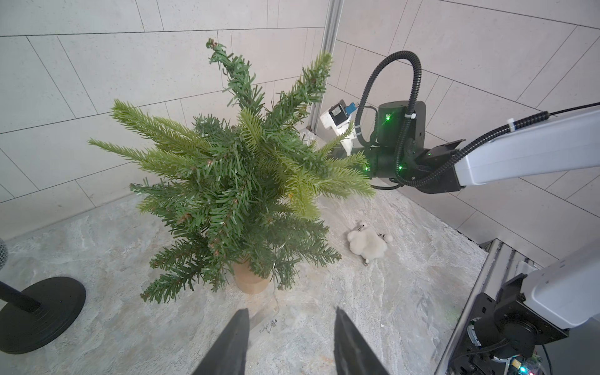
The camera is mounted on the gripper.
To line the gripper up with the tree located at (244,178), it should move 0.05m left and 0.00m up.
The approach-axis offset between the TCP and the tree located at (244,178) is 0.15m.
